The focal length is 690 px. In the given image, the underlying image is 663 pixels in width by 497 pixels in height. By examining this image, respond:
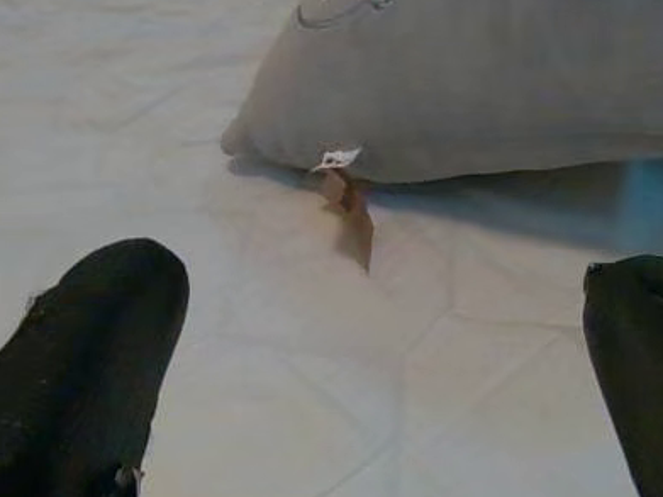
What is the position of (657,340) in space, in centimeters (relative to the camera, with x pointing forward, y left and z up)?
(8.3, -3.9, -1.1)

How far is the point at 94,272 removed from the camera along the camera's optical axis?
3.51 inches

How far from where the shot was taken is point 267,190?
0.406m

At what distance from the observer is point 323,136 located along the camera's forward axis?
1.175 ft

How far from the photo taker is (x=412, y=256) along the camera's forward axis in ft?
1.144

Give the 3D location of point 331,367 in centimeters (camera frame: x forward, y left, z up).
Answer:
(31.7, 0.0, -5.4)

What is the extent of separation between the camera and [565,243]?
13.19 inches

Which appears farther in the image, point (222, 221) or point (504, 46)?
point (222, 221)

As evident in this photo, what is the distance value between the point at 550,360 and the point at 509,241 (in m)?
0.068

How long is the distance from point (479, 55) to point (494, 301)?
0.111 meters

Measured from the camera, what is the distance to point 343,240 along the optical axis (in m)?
0.367

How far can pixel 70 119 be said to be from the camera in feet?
1.652

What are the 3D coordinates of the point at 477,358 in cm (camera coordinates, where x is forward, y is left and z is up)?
(30.6, -6.4, -4.8)

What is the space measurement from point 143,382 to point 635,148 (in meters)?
0.255

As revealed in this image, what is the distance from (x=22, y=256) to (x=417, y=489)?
0.270 m

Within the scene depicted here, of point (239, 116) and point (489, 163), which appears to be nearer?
point (489, 163)

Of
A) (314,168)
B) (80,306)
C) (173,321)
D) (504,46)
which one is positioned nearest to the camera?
(80,306)

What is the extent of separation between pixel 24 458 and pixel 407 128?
11.06 inches

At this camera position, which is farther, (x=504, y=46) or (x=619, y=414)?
(x=504, y=46)

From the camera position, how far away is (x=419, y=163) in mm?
341

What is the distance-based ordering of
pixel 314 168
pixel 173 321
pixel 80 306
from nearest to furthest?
pixel 80 306 < pixel 173 321 < pixel 314 168

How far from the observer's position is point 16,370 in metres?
0.067

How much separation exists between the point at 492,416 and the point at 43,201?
312 millimetres
